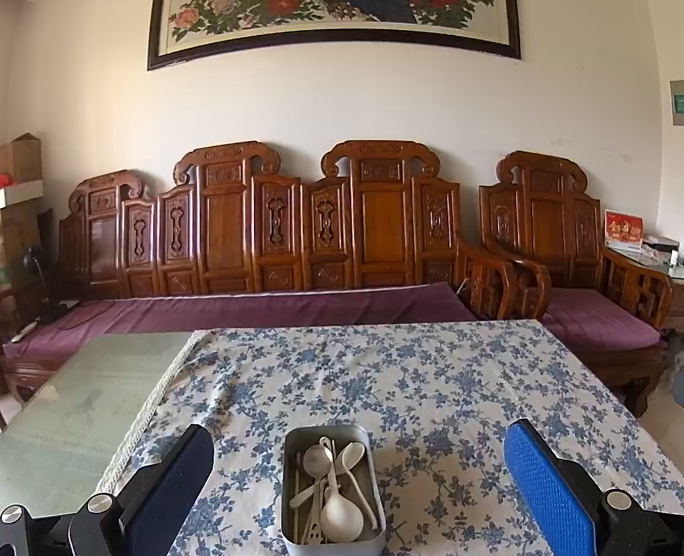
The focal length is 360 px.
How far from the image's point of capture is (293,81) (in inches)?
58.58

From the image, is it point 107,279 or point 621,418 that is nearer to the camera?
point 621,418

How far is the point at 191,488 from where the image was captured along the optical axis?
89 mm

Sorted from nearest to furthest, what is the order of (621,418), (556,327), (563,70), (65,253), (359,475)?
1. (359,475)
2. (621,418)
3. (556,327)
4. (563,70)
5. (65,253)

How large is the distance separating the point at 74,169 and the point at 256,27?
1.221m

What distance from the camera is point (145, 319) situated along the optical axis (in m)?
1.340

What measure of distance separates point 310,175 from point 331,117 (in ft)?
0.947

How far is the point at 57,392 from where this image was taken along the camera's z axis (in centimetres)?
65.7

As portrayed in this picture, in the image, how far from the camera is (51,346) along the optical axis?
1.106 metres

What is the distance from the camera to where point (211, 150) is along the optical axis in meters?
1.539

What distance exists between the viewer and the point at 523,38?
1.370 metres

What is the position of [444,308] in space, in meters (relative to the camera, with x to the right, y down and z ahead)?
(0.383, 0.111, 1.320)

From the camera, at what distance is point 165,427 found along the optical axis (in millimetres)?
572

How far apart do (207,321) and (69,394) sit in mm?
670

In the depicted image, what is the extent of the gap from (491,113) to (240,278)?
4.596 feet

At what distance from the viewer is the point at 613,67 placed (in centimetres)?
136.5

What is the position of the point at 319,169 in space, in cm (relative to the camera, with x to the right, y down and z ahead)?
(-10.5, -49.6, 160.3)

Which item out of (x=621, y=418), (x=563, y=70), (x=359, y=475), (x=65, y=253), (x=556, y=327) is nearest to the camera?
(x=359, y=475)

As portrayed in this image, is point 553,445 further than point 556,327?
No

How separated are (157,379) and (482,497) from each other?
2.304 ft

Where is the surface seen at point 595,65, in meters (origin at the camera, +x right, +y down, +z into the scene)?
(1.343, -1.230, 1.376)

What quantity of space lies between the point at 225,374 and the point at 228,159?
1128mm

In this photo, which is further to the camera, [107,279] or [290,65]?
[107,279]
